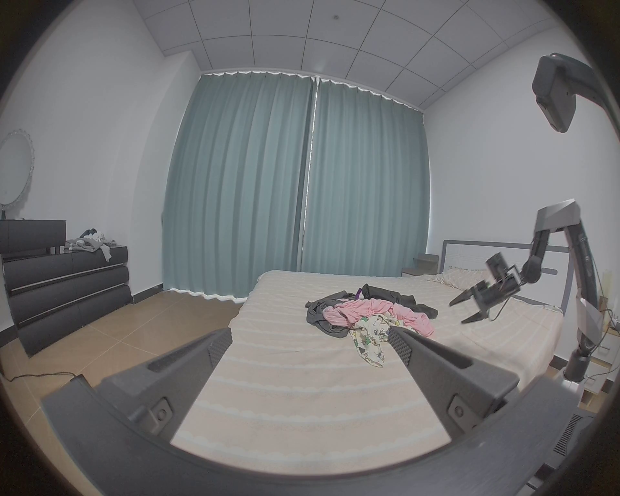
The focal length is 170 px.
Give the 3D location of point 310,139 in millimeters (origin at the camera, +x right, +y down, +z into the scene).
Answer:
(13, -1211, 1665)

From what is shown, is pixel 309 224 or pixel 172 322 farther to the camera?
pixel 309 224

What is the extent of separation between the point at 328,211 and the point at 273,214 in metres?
0.583

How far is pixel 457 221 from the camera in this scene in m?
1.509

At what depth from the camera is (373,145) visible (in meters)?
1.784

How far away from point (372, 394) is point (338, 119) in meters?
2.368

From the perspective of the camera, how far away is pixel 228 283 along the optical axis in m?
1.705

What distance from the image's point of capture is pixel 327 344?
473 mm

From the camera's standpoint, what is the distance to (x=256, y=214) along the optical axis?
1670mm

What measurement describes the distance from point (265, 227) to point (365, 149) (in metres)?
1.501

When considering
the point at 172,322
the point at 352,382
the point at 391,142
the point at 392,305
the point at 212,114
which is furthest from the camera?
the point at 391,142

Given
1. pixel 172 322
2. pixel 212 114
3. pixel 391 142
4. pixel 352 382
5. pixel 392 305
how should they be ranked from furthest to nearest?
pixel 391 142
pixel 212 114
pixel 172 322
pixel 392 305
pixel 352 382

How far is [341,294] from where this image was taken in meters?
0.794

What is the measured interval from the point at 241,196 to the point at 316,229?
2.850ft

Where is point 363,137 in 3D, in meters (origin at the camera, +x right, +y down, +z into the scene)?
(0.658, -1.359, 1.759)

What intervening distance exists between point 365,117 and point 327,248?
69.41 inches

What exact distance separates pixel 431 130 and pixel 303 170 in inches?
80.70

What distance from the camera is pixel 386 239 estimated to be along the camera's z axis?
1.896m

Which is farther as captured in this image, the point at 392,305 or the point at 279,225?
the point at 279,225

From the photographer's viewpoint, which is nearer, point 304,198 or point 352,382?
point 352,382

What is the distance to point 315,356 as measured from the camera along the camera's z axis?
41.4 centimetres

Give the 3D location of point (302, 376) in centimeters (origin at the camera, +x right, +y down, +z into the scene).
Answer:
(-1.7, 30.2, 33.3)

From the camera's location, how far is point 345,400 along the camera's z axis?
262 mm
